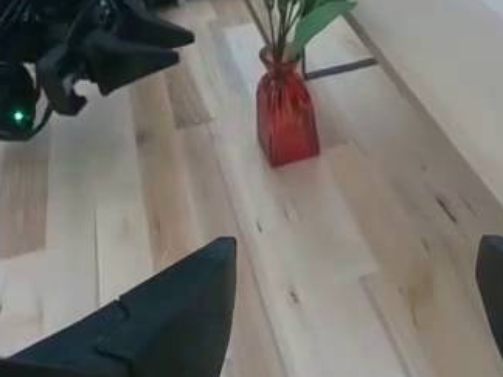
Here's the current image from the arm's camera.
State the lateral offset of the red vase at column 286, row 110 with respect to the gripper tips. left by 33 mm
